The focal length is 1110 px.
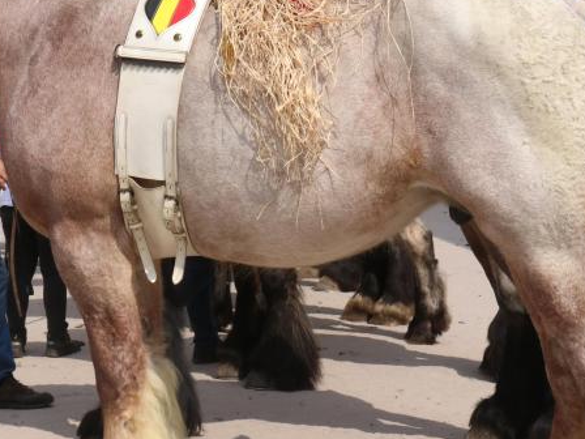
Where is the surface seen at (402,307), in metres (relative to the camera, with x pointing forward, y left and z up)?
(8.54, -0.83, -0.67)

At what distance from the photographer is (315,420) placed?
5937mm

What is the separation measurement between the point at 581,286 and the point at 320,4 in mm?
1260

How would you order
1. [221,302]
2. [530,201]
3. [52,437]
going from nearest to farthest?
[530,201] → [52,437] → [221,302]

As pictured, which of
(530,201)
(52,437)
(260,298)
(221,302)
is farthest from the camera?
(221,302)

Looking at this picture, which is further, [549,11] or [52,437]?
[52,437]

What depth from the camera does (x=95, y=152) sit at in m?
3.92

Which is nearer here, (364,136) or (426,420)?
(364,136)

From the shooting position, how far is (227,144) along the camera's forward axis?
376cm

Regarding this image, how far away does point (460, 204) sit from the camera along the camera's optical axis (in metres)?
3.78

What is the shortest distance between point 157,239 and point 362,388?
292cm

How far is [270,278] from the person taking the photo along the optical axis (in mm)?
6598

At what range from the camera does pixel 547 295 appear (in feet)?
11.9

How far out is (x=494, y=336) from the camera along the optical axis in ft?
21.2

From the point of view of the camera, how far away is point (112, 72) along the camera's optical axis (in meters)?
3.93

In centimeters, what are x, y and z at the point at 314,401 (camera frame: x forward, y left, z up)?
(631, -12, -103)

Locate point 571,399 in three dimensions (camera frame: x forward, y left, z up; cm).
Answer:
(376, -92, -59)

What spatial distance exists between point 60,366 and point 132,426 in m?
3.56

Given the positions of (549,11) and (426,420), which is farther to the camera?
(426,420)

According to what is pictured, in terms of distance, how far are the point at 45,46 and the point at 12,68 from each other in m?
0.18

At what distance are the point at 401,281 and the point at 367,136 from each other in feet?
16.2

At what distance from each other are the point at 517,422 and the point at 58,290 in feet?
11.9

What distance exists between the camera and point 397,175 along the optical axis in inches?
147
